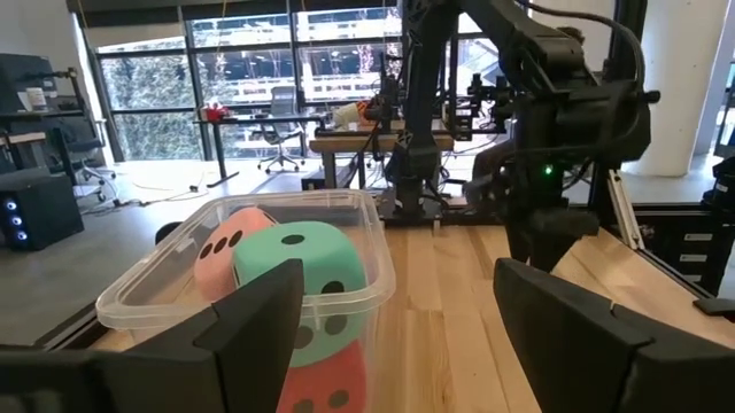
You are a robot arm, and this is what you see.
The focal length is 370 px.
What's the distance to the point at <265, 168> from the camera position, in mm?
4448 millimeters

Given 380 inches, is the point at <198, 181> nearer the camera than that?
yep

